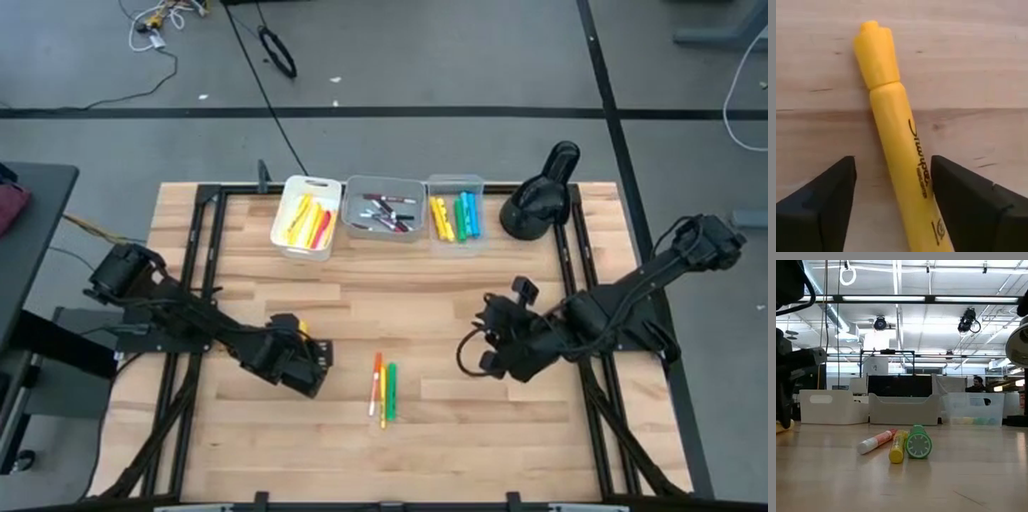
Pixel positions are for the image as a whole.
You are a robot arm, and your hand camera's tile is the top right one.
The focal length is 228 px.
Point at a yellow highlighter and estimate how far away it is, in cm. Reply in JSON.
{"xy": [901, 140], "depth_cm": 9.6}
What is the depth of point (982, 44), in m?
0.123
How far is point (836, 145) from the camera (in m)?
0.109
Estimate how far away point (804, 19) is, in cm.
10.4
